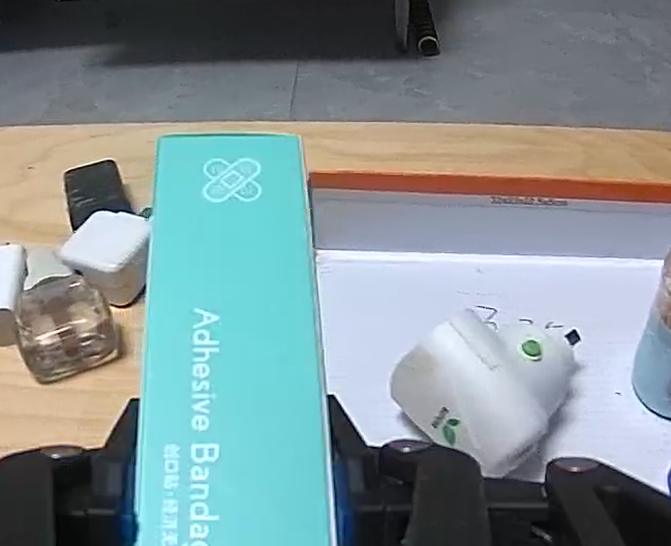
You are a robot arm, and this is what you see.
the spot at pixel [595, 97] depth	1.26 meters
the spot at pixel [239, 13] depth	1.52 meters
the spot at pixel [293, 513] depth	0.10 meters
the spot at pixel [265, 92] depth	1.29 meters
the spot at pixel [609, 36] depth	1.43 meters
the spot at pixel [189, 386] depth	0.11 meters
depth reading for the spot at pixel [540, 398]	0.28 meters
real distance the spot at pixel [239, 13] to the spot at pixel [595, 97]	0.74 meters
